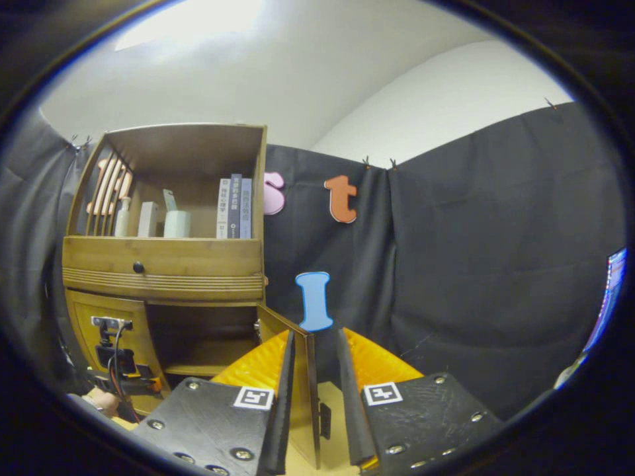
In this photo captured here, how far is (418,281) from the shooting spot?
0.230 m

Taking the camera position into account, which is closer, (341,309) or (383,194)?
(341,309)

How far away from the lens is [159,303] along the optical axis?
82mm

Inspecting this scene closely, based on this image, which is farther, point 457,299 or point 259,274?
point 457,299

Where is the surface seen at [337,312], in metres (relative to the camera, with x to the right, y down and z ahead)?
(0.021, 0.088, 0.209)

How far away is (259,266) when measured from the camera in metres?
0.102

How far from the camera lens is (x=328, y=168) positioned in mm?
253

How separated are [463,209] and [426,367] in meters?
0.218

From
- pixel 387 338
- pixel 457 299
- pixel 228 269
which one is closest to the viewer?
pixel 228 269

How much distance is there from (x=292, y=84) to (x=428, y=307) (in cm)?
59.7

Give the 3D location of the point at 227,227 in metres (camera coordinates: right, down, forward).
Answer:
(-0.064, -0.009, 0.144)

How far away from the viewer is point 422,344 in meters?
0.204

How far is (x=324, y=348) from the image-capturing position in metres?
0.200

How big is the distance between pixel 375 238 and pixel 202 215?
19.0 cm

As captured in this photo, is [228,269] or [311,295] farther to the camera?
[311,295]

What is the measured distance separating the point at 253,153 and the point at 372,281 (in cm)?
19.2

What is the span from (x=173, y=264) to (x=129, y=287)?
1.23 inches

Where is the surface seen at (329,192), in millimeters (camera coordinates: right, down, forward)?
(13, -59, 238)

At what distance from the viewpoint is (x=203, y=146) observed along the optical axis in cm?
13.8

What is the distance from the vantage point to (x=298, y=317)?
19.5 centimetres

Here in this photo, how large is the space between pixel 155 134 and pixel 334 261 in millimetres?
213

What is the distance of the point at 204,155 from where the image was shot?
14.9cm

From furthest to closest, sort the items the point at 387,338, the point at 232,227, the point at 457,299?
the point at 387,338
the point at 457,299
the point at 232,227
